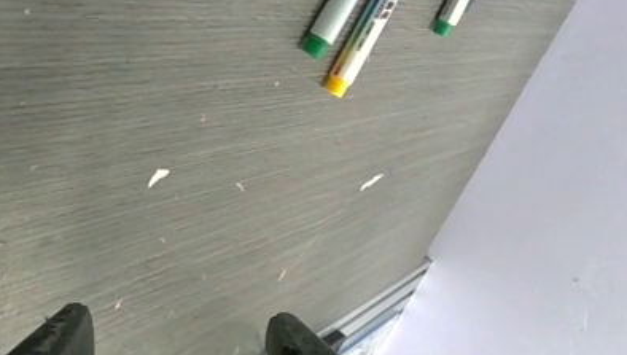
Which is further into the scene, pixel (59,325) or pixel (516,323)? pixel (516,323)
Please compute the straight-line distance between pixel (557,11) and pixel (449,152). about 154mm
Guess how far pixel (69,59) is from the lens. about 184mm
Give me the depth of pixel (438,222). about 719mm
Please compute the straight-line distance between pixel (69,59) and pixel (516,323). about 670mm
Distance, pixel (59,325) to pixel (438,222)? about 623mm
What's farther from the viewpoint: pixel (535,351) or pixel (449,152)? pixel (535,351)
